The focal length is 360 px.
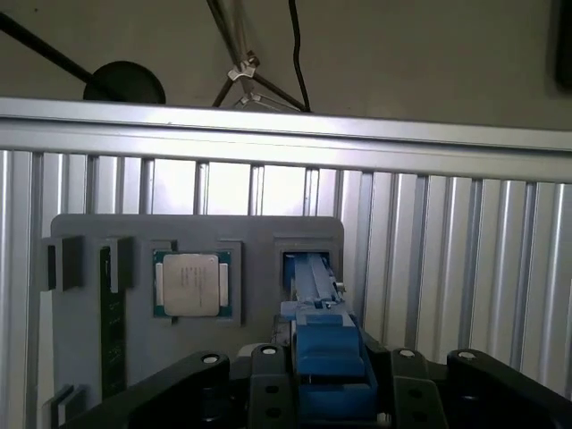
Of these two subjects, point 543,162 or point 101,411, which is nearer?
point 101,411

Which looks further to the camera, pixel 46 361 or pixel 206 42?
pixel 206 42

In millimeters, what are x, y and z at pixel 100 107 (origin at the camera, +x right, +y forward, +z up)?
(-134, 255, 81)

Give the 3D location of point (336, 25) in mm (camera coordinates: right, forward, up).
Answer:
(154, 1066, 589)

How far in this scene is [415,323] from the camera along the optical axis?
0.26 m

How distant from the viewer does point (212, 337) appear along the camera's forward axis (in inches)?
9.61

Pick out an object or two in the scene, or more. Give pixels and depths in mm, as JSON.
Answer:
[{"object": "square silver chip", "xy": [189, 284], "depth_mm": 235}, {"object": "disk", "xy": [313, 277], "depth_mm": 178}, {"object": "tray", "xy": [258, 232], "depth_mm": 243}, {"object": "dark memory stick", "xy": [108, 313], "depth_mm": 236}]

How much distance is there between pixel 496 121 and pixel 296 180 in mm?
1062

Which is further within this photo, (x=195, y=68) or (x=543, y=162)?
(x=195, y=68)

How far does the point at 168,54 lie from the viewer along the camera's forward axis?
3.441ft

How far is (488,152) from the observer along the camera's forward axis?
0.27 meters

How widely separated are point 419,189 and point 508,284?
97 millimetres

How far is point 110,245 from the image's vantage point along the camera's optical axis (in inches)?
9.08

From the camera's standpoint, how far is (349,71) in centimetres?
106.2

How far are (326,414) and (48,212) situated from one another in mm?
246

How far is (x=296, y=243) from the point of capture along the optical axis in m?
0.22

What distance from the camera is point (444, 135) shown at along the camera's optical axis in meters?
0.26

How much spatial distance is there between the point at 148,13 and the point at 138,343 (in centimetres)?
111.4
